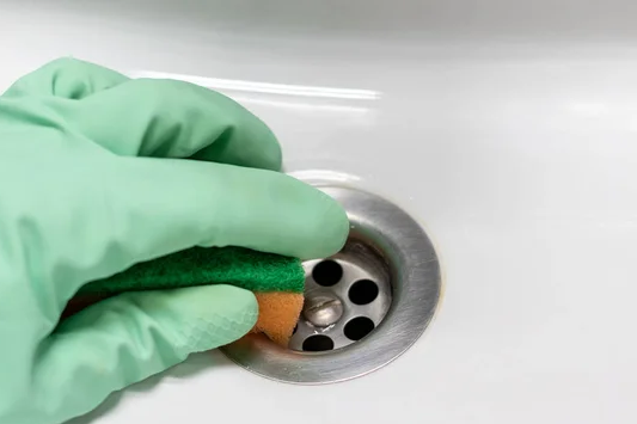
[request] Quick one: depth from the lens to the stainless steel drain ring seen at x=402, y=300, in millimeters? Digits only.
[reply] 377
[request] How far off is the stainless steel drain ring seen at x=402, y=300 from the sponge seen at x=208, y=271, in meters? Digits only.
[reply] 0.063
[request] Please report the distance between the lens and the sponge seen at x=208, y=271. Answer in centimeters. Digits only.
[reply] 35.6
